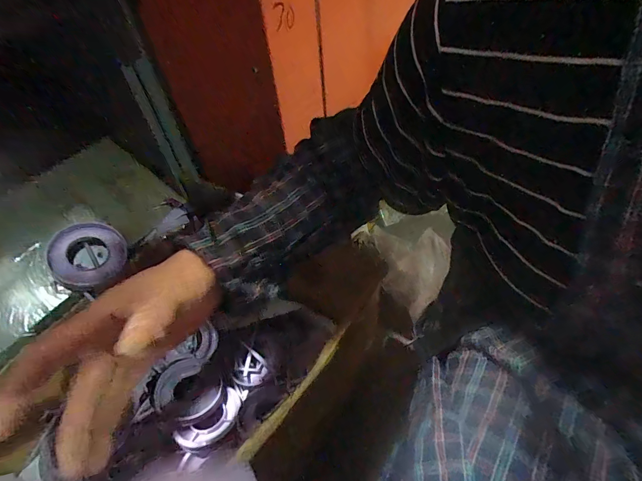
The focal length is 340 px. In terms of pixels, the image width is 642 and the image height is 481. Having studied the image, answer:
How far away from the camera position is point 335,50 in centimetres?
92.6

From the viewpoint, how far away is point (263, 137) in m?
0.743

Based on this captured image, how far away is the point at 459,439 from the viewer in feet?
0.745

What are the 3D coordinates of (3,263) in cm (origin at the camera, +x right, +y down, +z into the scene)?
(-56.0, 4.1, 60.7)

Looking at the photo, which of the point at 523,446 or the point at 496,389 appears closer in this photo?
the point at 523,446

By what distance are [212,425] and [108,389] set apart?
0.499 meters

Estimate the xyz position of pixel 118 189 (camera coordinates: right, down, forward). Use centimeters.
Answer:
(-42.7, -10.7, 72.5)

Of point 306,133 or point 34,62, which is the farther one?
point 306,133

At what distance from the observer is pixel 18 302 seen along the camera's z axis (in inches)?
23.13

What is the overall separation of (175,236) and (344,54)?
0.678 meters

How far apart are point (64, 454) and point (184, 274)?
0.120 meters

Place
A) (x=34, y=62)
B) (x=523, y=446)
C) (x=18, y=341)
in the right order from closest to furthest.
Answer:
(x=523, y=446) < (x=34, y=62) < (x=18, y=341)

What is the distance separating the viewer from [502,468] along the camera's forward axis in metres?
0.216

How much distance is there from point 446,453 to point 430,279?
23.43 inches

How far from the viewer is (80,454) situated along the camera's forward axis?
7.91 inches

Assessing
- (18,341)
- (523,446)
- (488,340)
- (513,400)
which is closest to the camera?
(523,446)

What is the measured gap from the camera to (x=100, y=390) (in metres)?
0.223

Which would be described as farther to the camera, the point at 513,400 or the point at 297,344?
the point at 297,344

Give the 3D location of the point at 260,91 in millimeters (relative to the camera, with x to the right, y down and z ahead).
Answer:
(-113, -281, 647)

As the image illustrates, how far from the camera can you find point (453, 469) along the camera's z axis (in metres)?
0.213

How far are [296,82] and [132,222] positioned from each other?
487mm

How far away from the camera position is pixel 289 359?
2.344 ft

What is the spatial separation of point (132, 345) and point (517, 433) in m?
0.245
